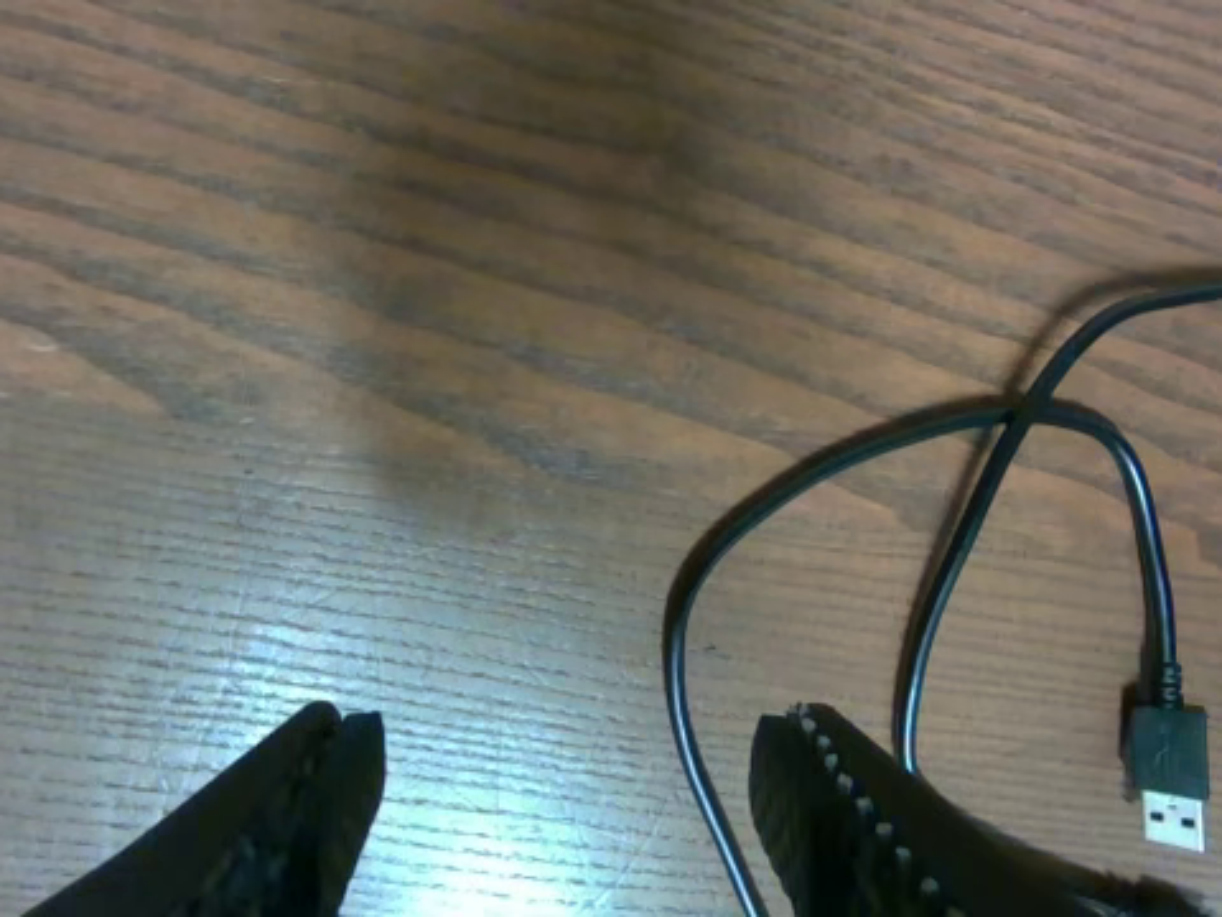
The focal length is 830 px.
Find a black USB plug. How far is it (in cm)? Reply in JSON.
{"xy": [1167, 755], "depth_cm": 20.1}
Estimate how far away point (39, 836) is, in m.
0.17
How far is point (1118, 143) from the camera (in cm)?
18.7
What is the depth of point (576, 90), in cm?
16.9
